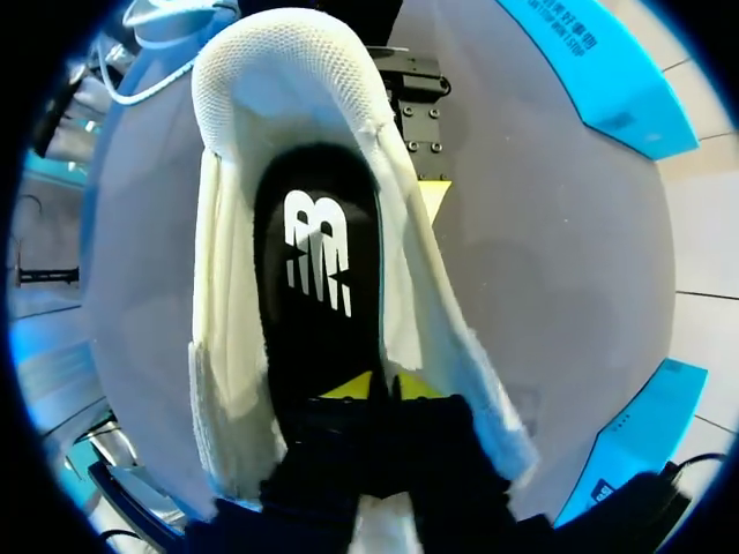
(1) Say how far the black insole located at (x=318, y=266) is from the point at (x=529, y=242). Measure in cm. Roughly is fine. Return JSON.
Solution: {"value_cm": 15}
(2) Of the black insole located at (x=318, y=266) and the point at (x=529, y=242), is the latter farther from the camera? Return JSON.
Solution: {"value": true}
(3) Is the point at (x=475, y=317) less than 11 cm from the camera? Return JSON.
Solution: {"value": false}
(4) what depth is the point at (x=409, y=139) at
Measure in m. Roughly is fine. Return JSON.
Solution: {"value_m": 0.10}
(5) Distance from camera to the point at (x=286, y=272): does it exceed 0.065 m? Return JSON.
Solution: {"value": true}
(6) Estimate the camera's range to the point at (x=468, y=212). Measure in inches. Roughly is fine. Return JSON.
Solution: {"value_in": 6}
